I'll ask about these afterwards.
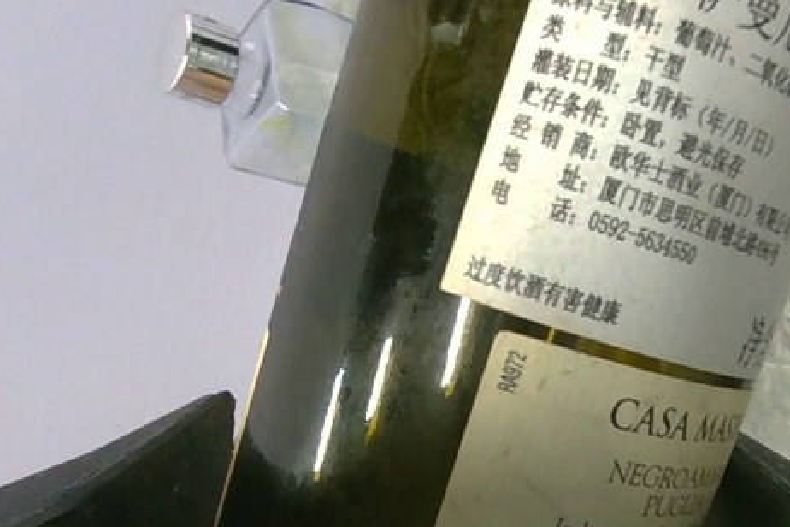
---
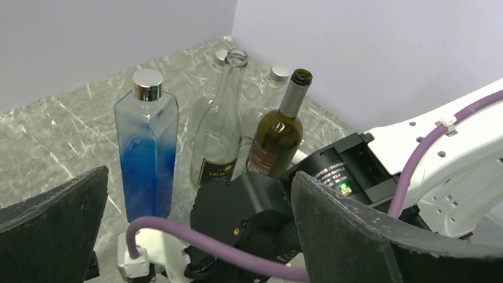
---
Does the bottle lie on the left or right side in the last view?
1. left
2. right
1
